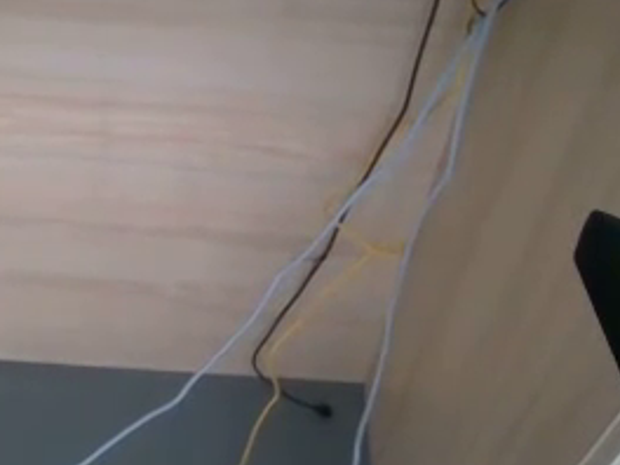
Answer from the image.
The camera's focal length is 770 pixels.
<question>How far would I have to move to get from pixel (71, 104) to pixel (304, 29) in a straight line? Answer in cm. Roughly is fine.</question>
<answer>29 cm.</answer>
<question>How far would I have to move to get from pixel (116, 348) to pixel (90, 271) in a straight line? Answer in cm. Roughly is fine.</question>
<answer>18 cm.</answer>
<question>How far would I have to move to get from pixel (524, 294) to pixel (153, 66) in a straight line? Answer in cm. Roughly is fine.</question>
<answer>48 cm.</answer>
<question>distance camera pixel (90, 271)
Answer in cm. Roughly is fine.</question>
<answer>113 cm.</answer>
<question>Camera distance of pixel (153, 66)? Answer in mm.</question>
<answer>912 mm.</answer>
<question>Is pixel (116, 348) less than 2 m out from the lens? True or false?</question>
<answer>True.</answer>
